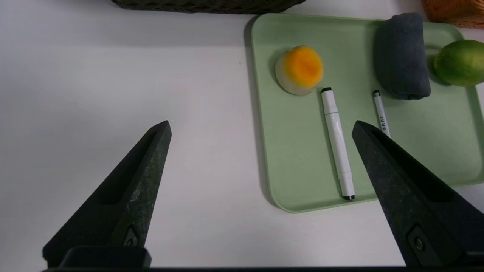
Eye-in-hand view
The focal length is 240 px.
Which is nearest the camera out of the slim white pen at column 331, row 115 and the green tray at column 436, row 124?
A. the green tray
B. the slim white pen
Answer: B
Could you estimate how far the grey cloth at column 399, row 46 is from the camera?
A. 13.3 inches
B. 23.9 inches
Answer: A
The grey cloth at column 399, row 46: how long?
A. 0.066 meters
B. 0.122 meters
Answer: B
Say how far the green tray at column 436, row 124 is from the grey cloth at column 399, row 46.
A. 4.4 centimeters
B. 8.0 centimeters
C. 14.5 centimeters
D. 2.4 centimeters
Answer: C
